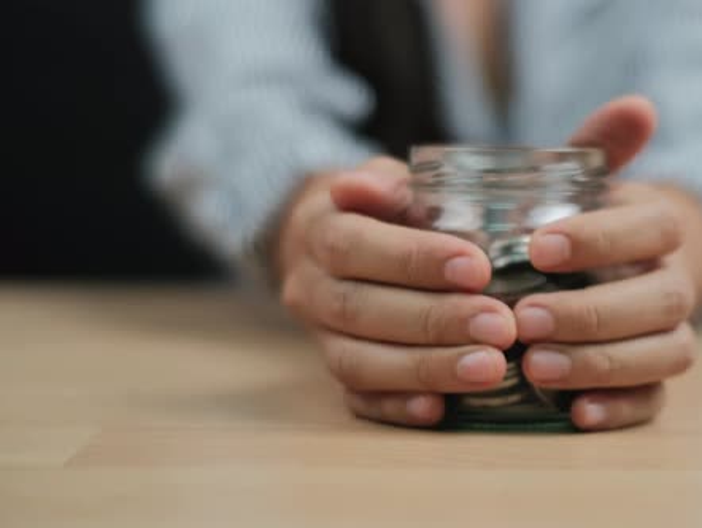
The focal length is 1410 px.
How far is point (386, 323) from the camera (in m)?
0.43
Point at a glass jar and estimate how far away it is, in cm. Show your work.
Location: (502, 232)
Opposite edges: (499, 147), (515, 430)
Apparent span = √((515 - 499)² + (430 - 147)²) = 283 px
True span ≈ 8.6 cm
Distance from the camera = focal length · true span / apparent span = 1410 · 8.6 / 283 = 42.8 cm
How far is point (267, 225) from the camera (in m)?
0.58
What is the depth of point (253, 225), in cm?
58.7
